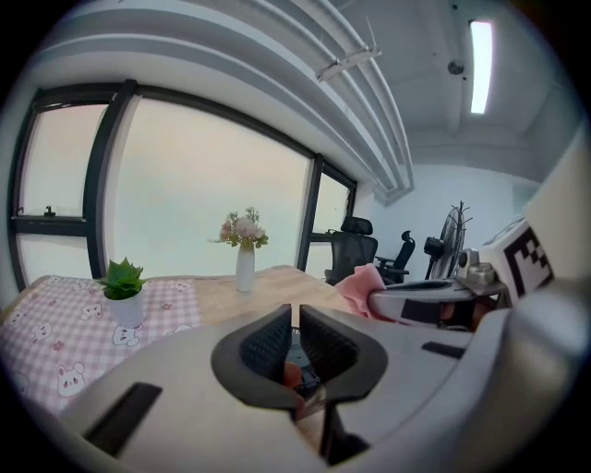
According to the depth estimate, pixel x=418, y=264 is 1.98 meters from the camera.
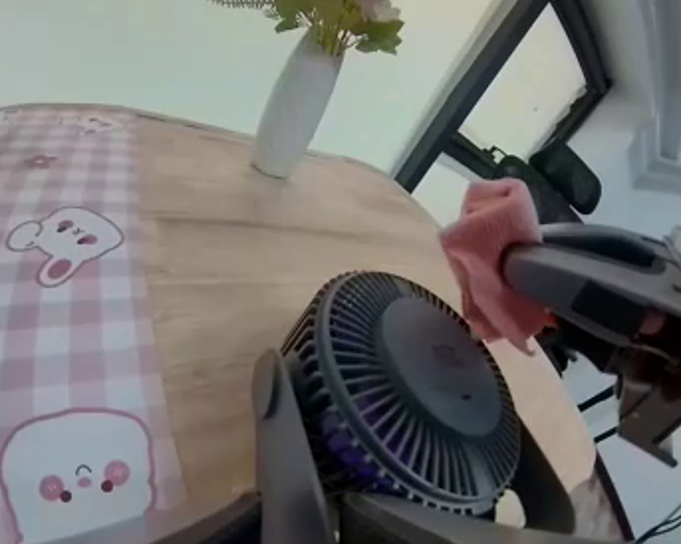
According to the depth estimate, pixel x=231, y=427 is 0.15 meters from the camera.
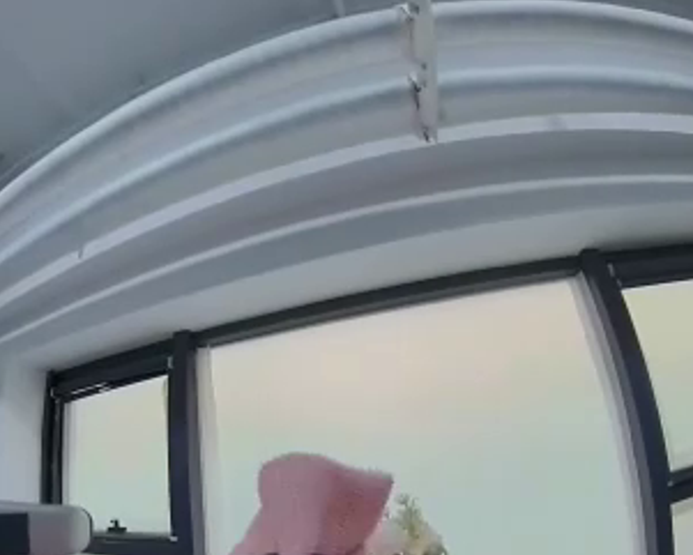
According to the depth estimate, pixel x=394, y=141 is 1.10 meters from the camera.
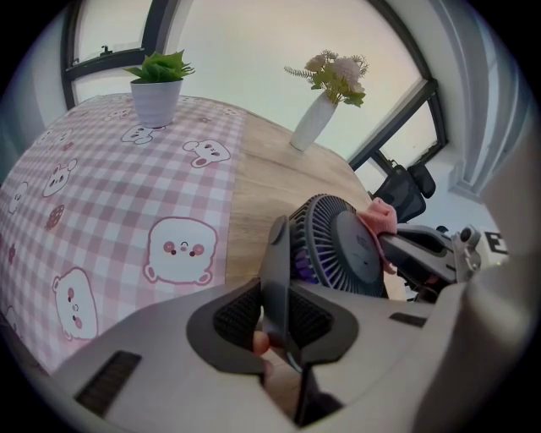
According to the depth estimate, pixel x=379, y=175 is 1.15 meters from the camera.
